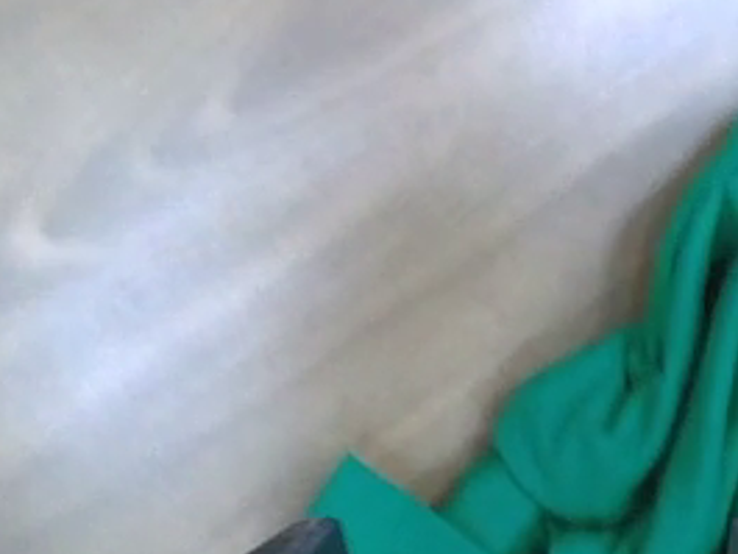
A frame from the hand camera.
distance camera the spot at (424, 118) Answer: 300 mm
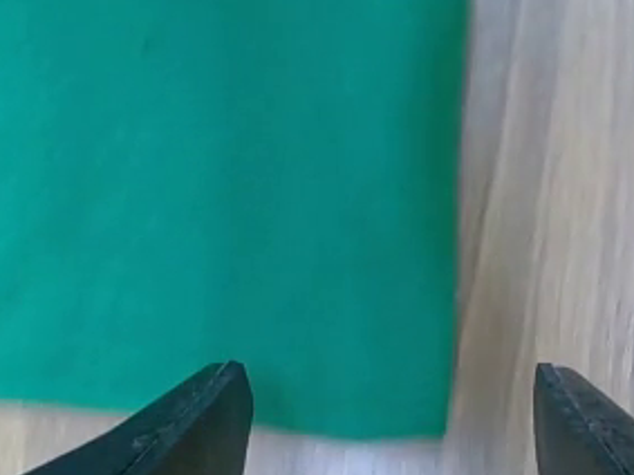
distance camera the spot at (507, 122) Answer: 174 mm
